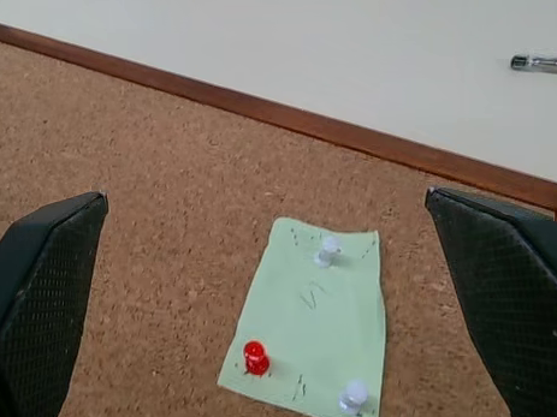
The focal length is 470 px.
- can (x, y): Can not found.
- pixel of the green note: (x=309, y=325)
